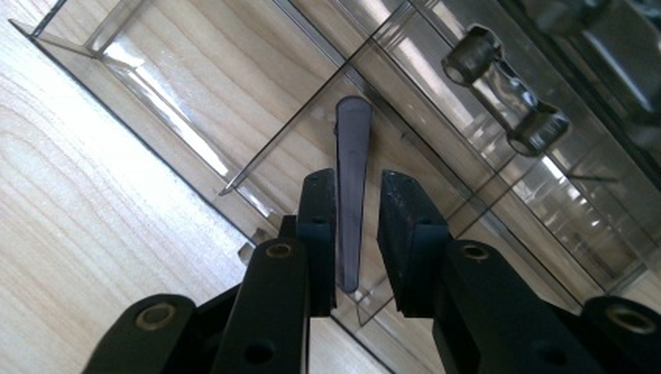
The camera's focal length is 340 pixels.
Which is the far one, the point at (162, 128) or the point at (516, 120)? point at (162, 128)
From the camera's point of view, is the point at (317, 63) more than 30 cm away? No
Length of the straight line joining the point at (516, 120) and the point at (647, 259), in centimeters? 12.1
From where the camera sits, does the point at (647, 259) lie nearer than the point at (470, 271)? No
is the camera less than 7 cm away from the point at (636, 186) No
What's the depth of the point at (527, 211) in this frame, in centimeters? 14.3
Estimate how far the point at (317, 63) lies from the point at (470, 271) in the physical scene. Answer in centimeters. 9.9
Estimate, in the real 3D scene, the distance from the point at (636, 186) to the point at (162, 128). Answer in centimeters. 19.8
